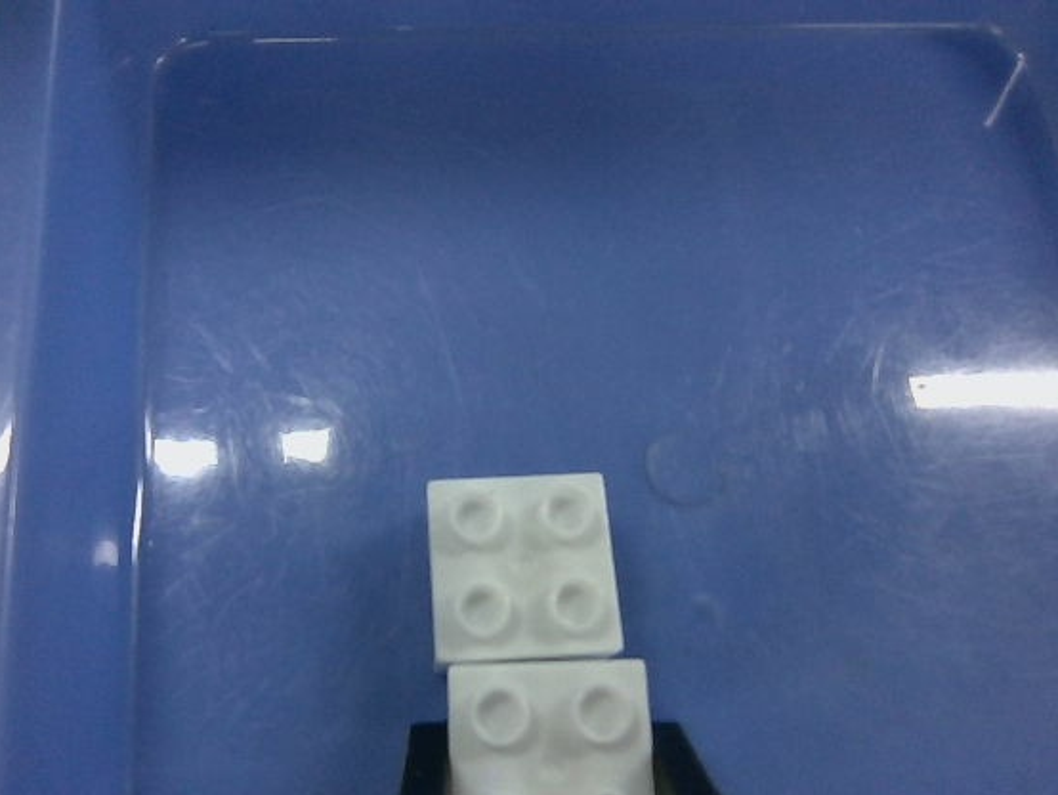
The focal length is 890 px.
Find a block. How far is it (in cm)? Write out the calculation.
Pixel: (547, 736)
Edges: (452, 773), (650, 766)
Apparent span = sqrt((650 - 452)**2 + (773 - 766)**2) = 198 px
Physical span ~ 3.1 cm
Depth = focal length * physical span / apparent span = 890 * 3.1 / 198 = 13.9 cm
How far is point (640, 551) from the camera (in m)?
0.18
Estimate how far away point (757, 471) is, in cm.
18.7
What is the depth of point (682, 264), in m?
0.20
